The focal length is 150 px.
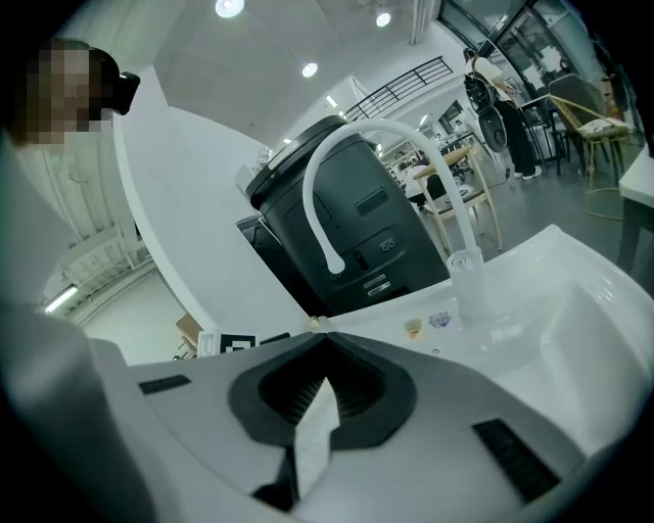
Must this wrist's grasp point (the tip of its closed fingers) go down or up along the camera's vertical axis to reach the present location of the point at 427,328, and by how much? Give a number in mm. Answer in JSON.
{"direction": "down", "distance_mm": 79}

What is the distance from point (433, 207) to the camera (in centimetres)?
76.0

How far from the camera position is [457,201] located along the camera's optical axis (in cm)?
14.5

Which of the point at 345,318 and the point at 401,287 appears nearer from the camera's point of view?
the point at 345,318

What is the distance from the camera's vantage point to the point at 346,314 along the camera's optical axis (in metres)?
0.400

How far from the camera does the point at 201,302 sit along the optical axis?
289 mm

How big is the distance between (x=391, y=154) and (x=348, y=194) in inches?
204.24

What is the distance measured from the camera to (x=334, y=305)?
652mm

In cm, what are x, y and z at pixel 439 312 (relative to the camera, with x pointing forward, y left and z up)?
(24.7, -21.5, -10.3)

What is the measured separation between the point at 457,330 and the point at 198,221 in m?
0.637

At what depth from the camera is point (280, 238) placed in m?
0.627

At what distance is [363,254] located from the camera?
1.799 feet

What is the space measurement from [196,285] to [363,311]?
0.409m

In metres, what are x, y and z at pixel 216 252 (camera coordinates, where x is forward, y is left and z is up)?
(0.362, 0.298, 0.015)

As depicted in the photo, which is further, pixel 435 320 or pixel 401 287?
pixel 401 287

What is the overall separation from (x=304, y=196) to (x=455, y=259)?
0.239 m

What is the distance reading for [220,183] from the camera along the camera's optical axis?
1432 mm

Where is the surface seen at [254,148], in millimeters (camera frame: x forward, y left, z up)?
(2159, 1228, 1867)

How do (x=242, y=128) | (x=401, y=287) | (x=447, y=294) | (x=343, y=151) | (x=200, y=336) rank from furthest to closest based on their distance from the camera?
(x=242, y=128) → (x=401, y=287) → (x=343, y=151) → (x=447, y=294) → (x=200, y=336)

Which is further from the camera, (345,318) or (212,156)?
(212,156)

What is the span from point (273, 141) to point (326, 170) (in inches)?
223.93

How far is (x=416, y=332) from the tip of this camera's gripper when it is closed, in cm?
24.8

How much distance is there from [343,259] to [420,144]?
45.7 cm

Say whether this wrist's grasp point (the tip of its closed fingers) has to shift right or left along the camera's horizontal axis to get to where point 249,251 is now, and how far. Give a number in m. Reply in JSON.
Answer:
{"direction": "left", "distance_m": 0.234}

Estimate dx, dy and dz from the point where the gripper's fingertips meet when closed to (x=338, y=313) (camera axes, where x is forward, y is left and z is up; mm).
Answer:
(554, -58, -191)

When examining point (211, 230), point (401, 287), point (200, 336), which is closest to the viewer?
point (200, 336)

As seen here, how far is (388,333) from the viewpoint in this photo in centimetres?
29.1
